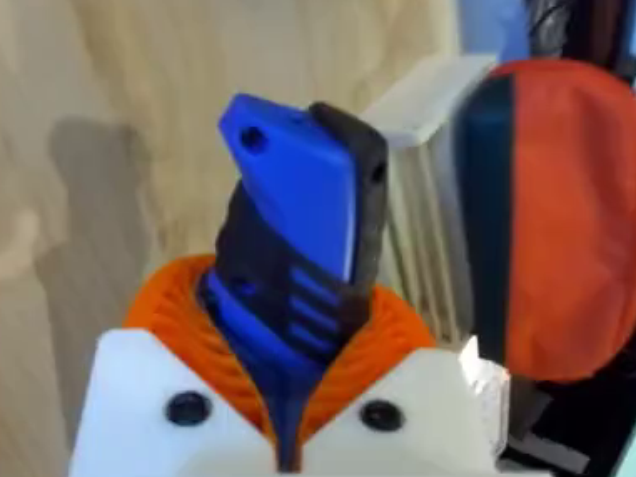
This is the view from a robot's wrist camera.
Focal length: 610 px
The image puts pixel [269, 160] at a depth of 0.16 metres.
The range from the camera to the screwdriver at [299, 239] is 0.17 metres.
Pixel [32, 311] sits 0.23 metres from the camera.
